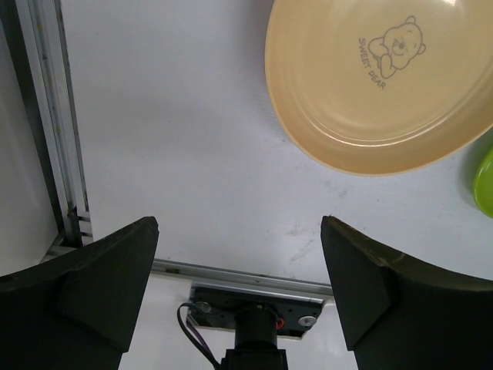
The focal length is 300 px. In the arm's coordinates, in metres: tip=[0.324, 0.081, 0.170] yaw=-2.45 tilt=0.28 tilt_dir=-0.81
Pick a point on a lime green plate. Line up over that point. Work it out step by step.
Lime green plate: pixel (481, 176)
Spot straight below the gripper: (245, 111)
Gap right in the picture ≈ 0.241 m
Gap up in the picture ≈ -0.065 m
Picture right, in the arm's axes = (cos(yaw), sin(yaw)) = (cos(-2.45), sin(-2.45)) = (-0.770, -0.638)
Picture up, in the arm's axes = (-sin(yaw), cos(yaw)) = (0.638, -0.770)
Move = gap right × picture right + gap up × picture up = 0.241 × (-0.770, -0.638) + (-0.065) × (0.638, -0.770) = (-0.227, -0.104) m
Target = tip + move = (0.324, 0.081) + (-0.227, -0.104) = (0.097, -0.023) m
Length of the move = √((-0.227)² + (-0.104)²) = 0.250 m
Lined up to begin with (within 0.02 m)? 0.250 ≥ 0.02, so no
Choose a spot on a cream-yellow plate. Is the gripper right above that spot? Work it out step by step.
Cream-yellow plate: pixel (380, 85)
Spot straight below the gripper: (245, 111)
Gap right in the picture ≈ 0.108 m
Gap up in the picture ≈ 0.030 m
Picture right, in the arm's axes = (cos(yaw), sin(yaw)) = (cos(-2.45), sin(-2.45)) = (-0.770, -0.638)
Picture up, in the arm's axes = (-sin(yaw), cos(yaw)) = (0.638, -0.770)
Move = gap right × picture right + gap up × picture up = 0.108 × (-0.770, -0.638) + 0.030 × (0.638, -0.770) = (-0.064, -0.092) m
Target = tip + move = (0.324, 0.081) + (-0.064, -0.092) = (0.260, -0.011) m
Length of the move = √((-0.064)² + (-0.092)²) = 0.112 m
Lined up (within 0.02 m)? 0.112 ≥ 0.02, so no
